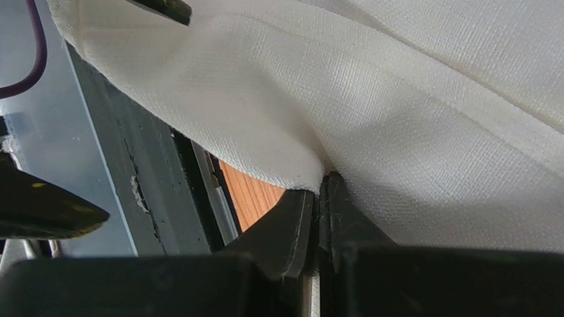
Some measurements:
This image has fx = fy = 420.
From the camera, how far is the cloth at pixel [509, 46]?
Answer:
92 mm.
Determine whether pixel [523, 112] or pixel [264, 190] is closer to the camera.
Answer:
Pixel [523, 112].
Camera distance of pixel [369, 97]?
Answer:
123 mm.
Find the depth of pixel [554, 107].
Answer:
90 mm.
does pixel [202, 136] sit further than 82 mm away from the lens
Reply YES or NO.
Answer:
YES.
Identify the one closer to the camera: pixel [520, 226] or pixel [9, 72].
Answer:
Pixel [520, 226].
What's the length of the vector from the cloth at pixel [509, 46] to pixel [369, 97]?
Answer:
42 mm.
